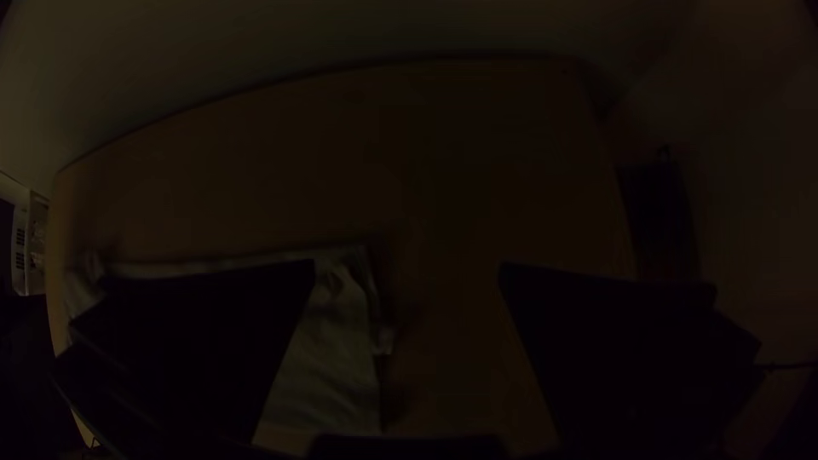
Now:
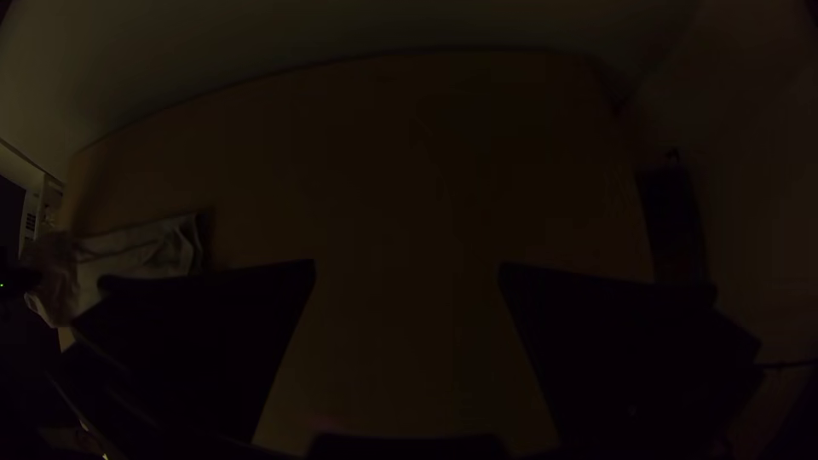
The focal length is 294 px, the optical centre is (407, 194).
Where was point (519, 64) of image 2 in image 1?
[500, 73]
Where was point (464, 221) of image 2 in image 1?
[435, 257]
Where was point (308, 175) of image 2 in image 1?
[273, 207]
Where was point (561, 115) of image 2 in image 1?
[546, 132]
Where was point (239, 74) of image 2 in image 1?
[205, 91]
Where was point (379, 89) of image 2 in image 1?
[345, 107]
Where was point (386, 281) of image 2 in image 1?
[355, 319]
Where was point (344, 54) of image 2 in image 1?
[311, 65]
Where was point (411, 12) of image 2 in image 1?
[381, 19]
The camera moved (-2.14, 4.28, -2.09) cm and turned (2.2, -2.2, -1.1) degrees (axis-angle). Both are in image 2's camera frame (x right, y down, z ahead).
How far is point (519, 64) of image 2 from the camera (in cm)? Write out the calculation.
Same point in image 1: (500, 73)
Lens distortion: too large to triangulate
Depth ≈ 35.1 cm
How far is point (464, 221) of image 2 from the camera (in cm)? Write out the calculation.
Same point in image 1: (435, 257)
Lens distortion: small
Corrected for the turn = (435, 257) rotated by (-2.2, 2.2, 1.1) degrees = (445, 270)
Disparity in y = 270 − 221 = 49 px
Pixels from centre = 270 − 194 = 76 px
Depth = (focal length × move down − pixels from centre × move ahead) / disparity = (294 × 4.28 − 76 × (-2.09)) / 49 = (1258.32 − (-158.84)) / 49 = 1417.16 / 49 = 28.9 cm
